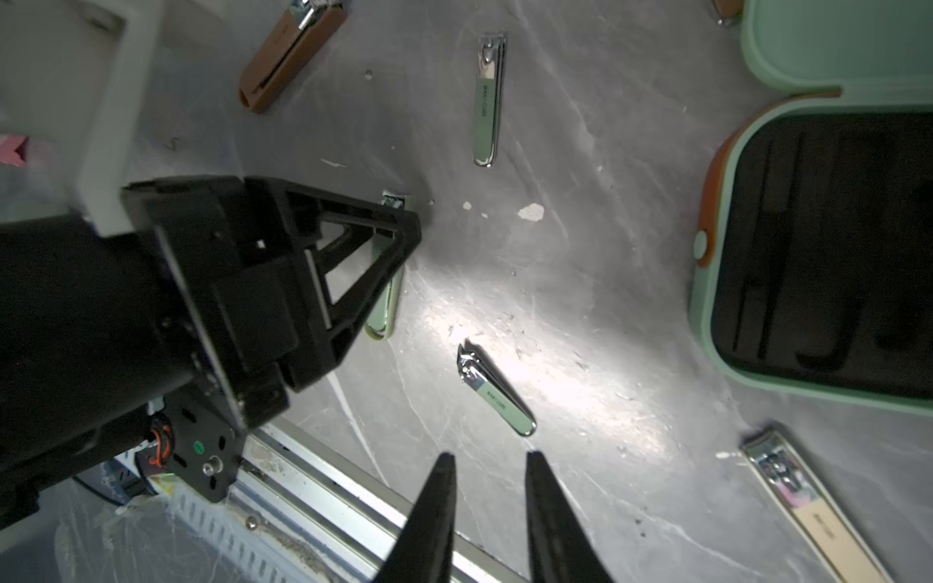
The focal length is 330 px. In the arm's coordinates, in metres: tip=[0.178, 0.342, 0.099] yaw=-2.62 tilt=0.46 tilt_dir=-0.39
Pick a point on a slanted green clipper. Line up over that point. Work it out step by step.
Slanted green clipper: pixel (496, 391)
Where the gripper would land: (523, 367)
Gap right in the picture ≈ -0.015 m
Gap up in the picture ≈ -0.013 m
Picture right, in the arm's axes = (cos(yaw), sin(yaw)) = (cos(-2.62), sin(-2.62)) = (-0.867, -0.498)
Picture up, in the arm's axes = (-sin(yaw), cos(yaw)) = (0.498, -0.867)
Move = gap right · picture right + gap up · picture up = -0.015 · (-0.867, -0.498) + (-0.013) · (0.498, -0.867) = (0.007, 0.019) m
New position = tip + move = (0.178, 0.342) + (0.007, 0.019) = (0.185, 0.361) m
Distance to move = √(0.007² + 0.019²) = 0.02025 m
Lined up before moving (within 0.02 m)? 0.02025 ≥ 0.02, so no
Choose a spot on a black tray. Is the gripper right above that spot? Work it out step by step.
Black tray: pixel (827, 242)
Where the gripper would land: (523, 367)
Gap right in the picture ≈ 0.122 m
Gap up in the picture ≈ 0.065 m
Picture right, in the arm's axes = (cos(yaw), sin(yaw)) = (cos(-2.62), sin(-2.62)) = (-0.867, -0.498)
Picture up, in the arm's axes = (-sin(yaw), cos(yaw)) = (0.498, -0.867)
Move = gap right · picture right + gap up · picture up = 0.122 · (-0.867, -0.498) + 0.065 · (0.498, -0.867) = (-0.073, -0.117) m
New position = tip + move = (0.178, 0.342) + (-0.073, -0.117) = (0.105, 0.225) m
Distance to move = √((-0.073)² + (-0.117)²) = 0.138 m
Lined up (within 0.02 m)? 0.138 ≥ 0.02, so no
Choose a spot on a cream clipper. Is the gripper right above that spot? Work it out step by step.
Cream clipper: pixel (818, 510)
Where the gripper would land: (523, 367)
Gap right in the picture ≈ 0.137 m
Gap up in the picture ≈ -0.051 m
Picture right, in the arm's axes = (cos(yaw), sin(yaw)) = (cos(-2.62), sin(-2.62)) = (-0.867, -0.498)
Picture up, in the arm's axes = (-sin(yaw), cos(yaw)) = (0.498, -0.867)
Move = gap right · picture right + gap up · picture up = 0.137 · (-0.867, -0.498) + (-0.051) · (0.498, -0.867) = (-0.144, -0.024) m
New position = tip + move = (0.178, 0.342) + (-0.144, -0.024) = (0.034, 0.318) m
Distance to move = √((-0.144)² + (-0.024)²) = 0.146 m
Lined up (within 0.02 m)? 0.146 ≥ 0.02, so no
